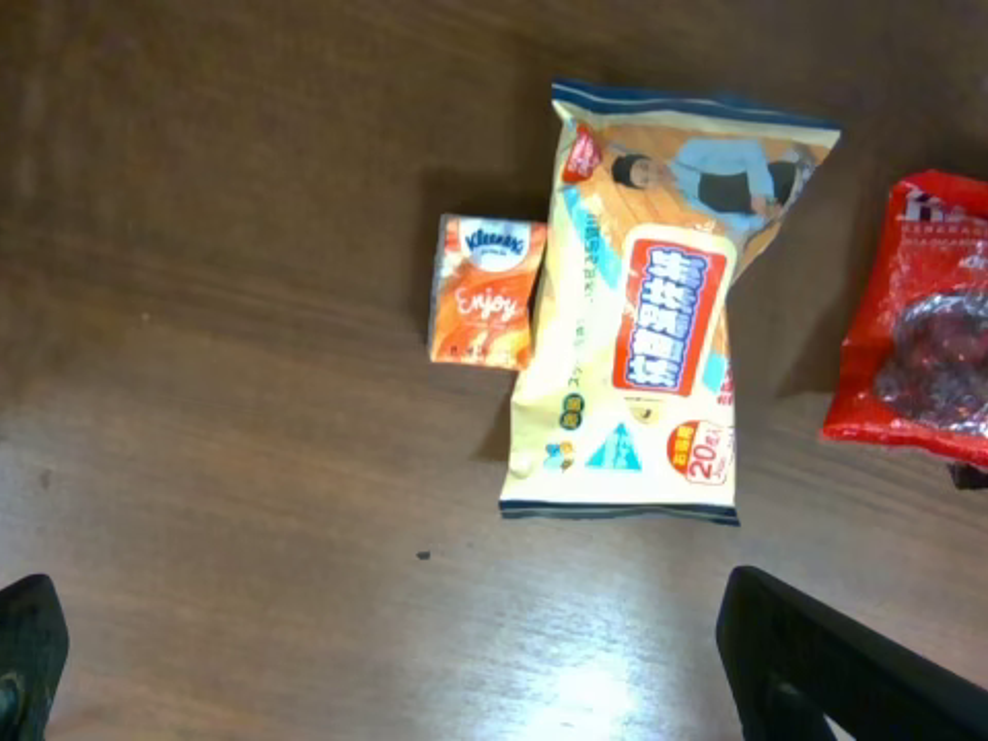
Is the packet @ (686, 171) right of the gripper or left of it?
Hmm, right.
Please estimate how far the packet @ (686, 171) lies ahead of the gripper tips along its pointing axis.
10.5 inches from the fingertips.
